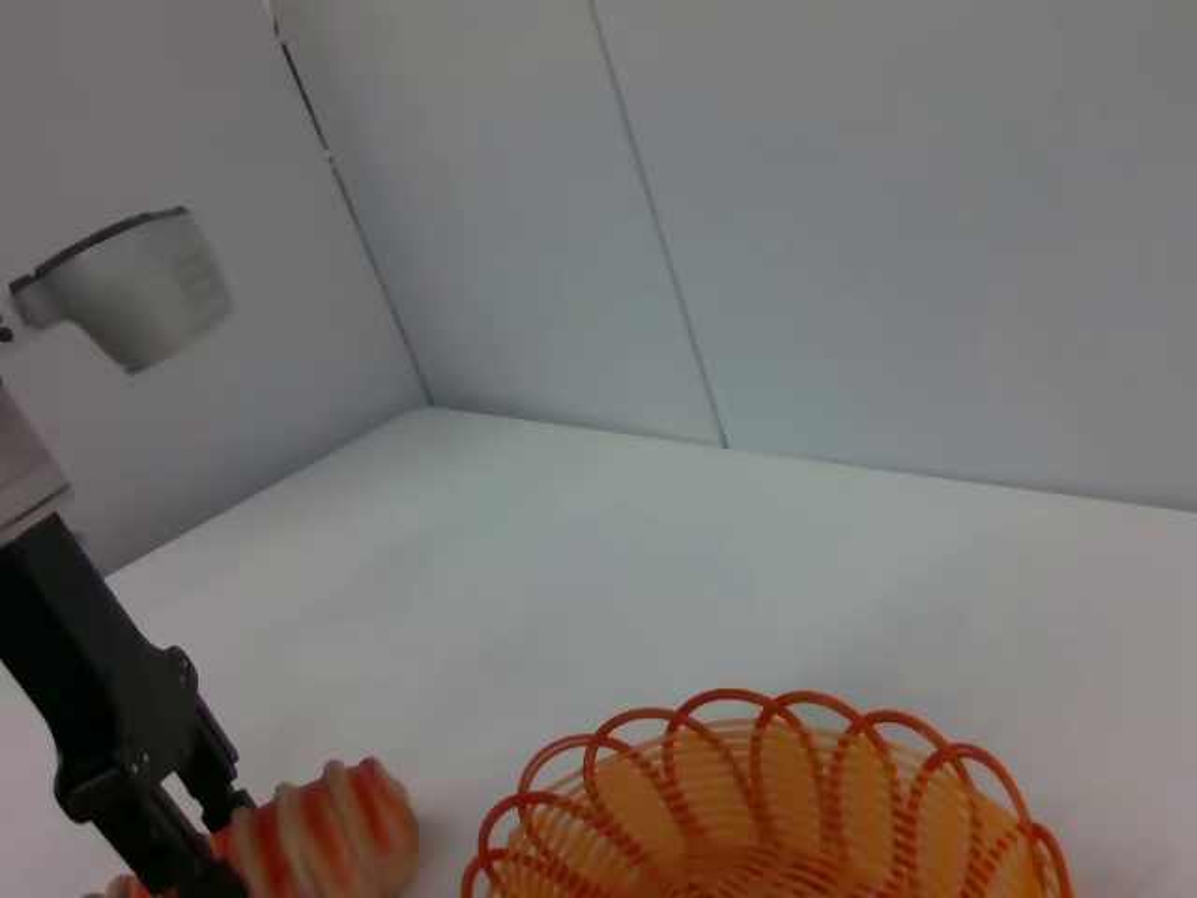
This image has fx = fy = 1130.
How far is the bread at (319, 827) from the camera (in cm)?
41.3
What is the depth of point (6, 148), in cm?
81.3
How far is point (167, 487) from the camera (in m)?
0.929
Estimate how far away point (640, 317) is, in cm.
71.5
